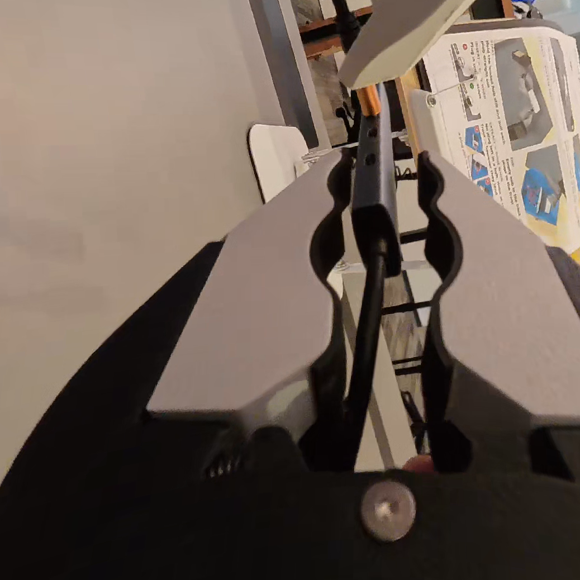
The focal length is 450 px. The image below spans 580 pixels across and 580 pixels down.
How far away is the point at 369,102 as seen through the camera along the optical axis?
14.0cm

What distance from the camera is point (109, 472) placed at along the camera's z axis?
6.7 centimetres

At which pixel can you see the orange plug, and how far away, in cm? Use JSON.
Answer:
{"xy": [367, 101], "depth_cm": 14.1}

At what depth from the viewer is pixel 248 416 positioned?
0.070 meters

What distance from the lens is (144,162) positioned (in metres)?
0.298

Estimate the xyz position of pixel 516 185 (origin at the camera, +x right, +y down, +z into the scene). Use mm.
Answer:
(255, -116, 461)

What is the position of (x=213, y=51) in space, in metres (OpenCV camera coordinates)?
(-0.070, -0.218, 0.399)

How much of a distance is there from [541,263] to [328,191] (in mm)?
52

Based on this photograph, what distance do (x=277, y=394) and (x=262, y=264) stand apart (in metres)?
0.029

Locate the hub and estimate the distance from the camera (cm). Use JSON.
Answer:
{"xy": [374, 198], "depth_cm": 10.1}

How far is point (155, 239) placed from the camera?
0.298 m

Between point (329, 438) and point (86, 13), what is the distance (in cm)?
29.3

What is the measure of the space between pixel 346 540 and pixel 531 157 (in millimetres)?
522

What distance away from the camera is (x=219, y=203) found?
372 millimetres

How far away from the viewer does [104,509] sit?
64 mm

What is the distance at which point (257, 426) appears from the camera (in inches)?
2.77
